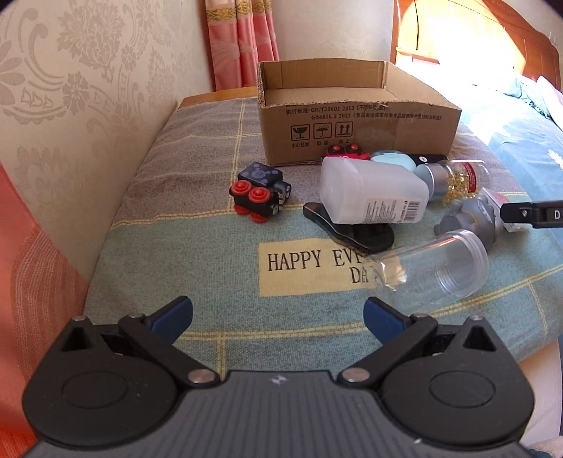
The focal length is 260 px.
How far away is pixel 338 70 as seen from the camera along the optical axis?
0.417 metres

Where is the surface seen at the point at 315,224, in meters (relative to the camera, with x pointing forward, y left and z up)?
(0.241, -0.034, 0.011)

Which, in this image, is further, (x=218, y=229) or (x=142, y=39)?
(x=142, y=39)

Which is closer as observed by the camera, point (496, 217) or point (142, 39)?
point (496, 217)

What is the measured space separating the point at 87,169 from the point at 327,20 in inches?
58.29

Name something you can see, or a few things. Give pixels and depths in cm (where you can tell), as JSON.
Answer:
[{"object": "wall", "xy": [70, 105]}, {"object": "open cardboard box", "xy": [355, 116], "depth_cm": 25.1}, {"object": "clear empty jar", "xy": [436, 268]}, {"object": "white plastic bottle", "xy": [373, 197], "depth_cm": 19.0}]

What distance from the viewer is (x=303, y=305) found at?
19.2 cm

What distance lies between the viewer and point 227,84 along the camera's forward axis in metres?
0.840

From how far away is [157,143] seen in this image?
366mm

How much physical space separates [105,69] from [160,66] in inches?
8.07

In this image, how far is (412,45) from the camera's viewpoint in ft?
3.266

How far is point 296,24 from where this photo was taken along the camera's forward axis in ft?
3.543

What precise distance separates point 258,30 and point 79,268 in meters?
1.056

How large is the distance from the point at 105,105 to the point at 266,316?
0.981 feet

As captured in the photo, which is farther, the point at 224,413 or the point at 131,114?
the point at 131,114

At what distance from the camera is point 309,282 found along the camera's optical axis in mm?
204

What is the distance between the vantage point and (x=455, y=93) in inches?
31.14

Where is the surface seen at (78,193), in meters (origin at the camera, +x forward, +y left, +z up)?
(0.201, 0.198, 0.042)
